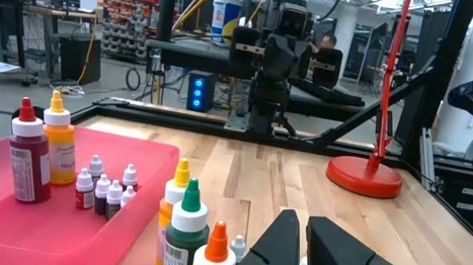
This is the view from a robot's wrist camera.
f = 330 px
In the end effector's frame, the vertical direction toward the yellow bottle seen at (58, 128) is down.
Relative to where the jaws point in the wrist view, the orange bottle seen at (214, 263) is 75 millimeters down.
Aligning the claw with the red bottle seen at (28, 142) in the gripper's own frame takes 290 millimeters left and 41 millimeters down.
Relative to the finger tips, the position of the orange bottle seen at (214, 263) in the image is lower.
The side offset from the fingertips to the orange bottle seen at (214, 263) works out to 51 millimeters left.
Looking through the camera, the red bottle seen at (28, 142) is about 365 millimeters away.
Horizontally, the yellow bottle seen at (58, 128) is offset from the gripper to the left.
